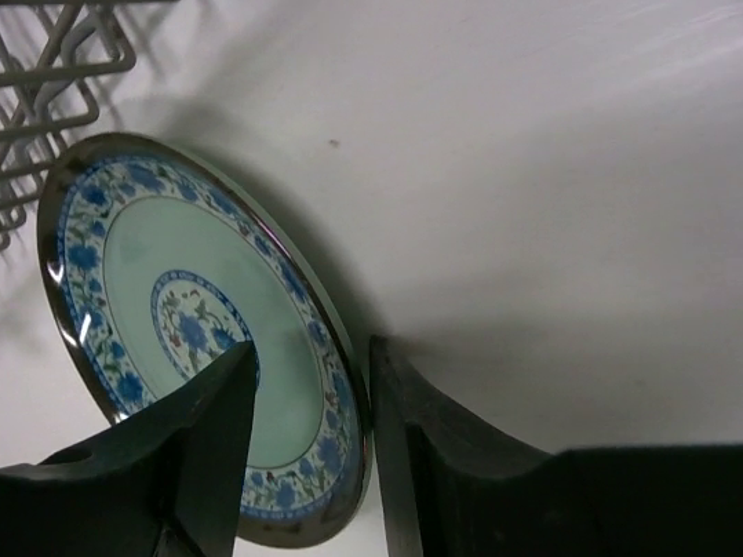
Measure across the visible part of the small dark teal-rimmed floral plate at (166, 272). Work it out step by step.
Real size ≈ 13.6 cm
Edges: (58, 162), (350, 515)
Size in pixels = √((350 − 58)² + (515 − 162)²) = 458 px
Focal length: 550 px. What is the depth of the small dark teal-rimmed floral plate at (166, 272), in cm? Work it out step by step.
Distance = focal length × real size ÷ size in pixels = 550 × 13.6 ÷ 458 = 16.3 cm
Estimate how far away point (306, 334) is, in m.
0.144
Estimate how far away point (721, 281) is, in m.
0.096
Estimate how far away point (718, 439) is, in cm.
10.7
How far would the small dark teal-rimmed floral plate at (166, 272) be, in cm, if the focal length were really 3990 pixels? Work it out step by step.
Distance = focal length × real size ÷ size in pixels = 3990 × 13.6 ÷ 458 = 118.5 cm
